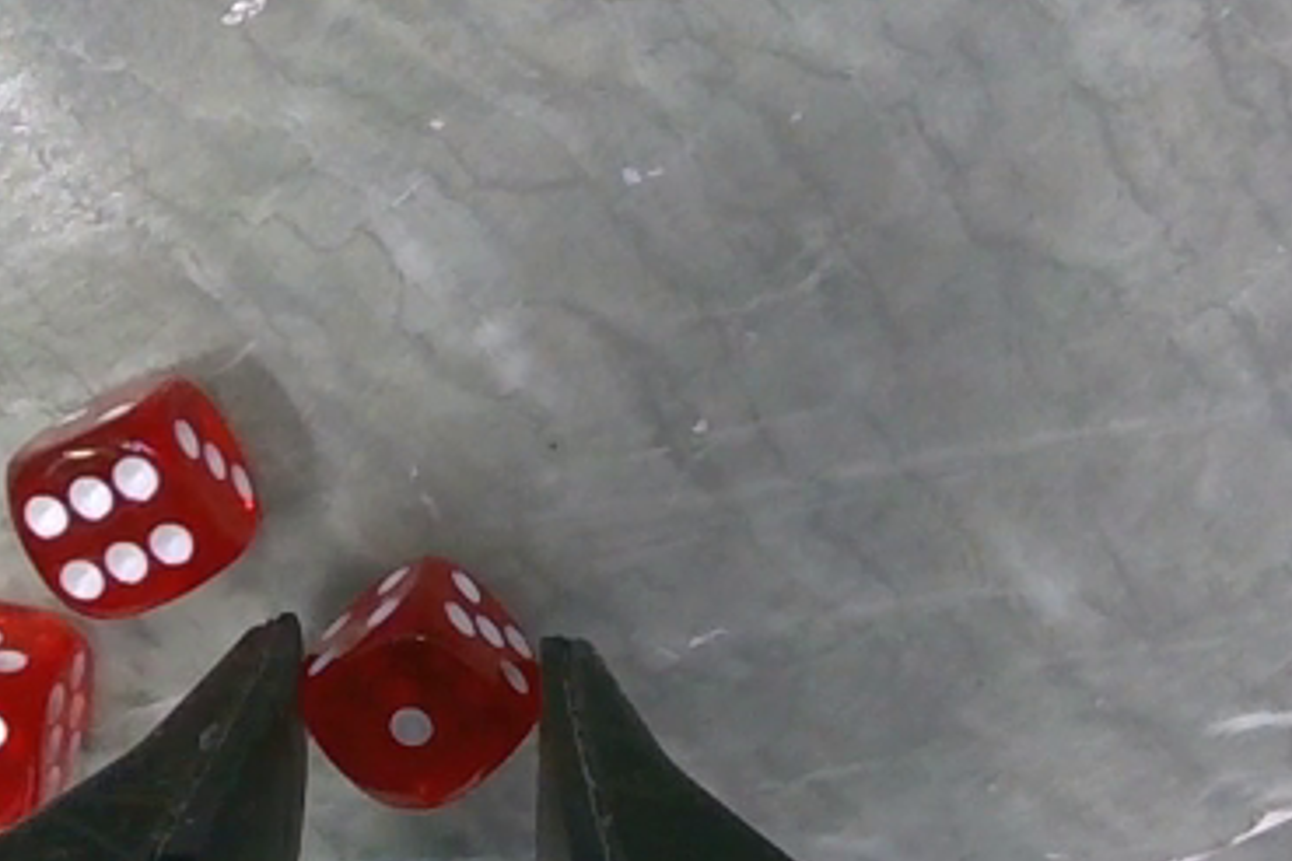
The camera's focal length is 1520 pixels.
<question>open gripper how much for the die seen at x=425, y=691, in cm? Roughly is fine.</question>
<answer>2 centimetres</answer>
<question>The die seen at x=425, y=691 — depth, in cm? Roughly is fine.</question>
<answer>14 centimetres</answer>
